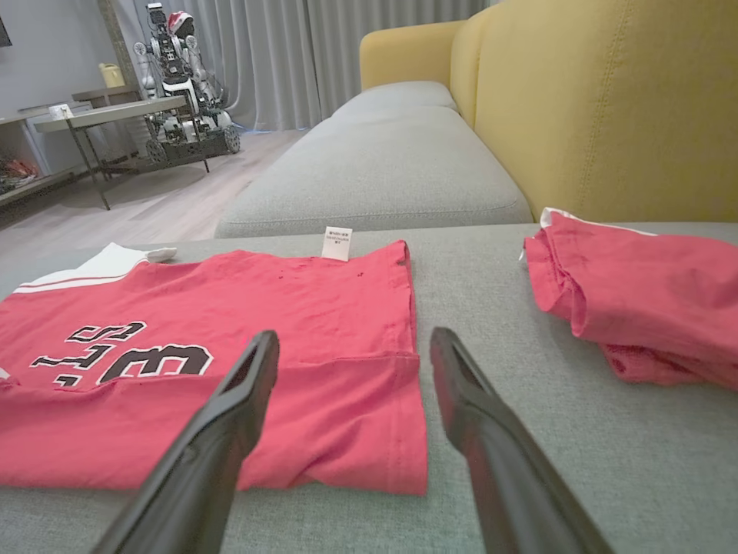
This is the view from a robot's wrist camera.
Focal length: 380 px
1. The point at x=677, y=356 nearer to the lens than the point at x=677, y=492?
no
2. The point at x=424, y=55 nearer to the lens than the point at x=465, y=255?
no
3. The point at x=373, y=248 nearer to the lens than the point at x=306, y=399?
no
4. From the point at x=677, y=492, how far is the point at x=465, y=255? Roughly is fine.
231 millimetres
5. camera to the point at x=53, y=324 distance pls
Roughly is fine.
327 millimetres
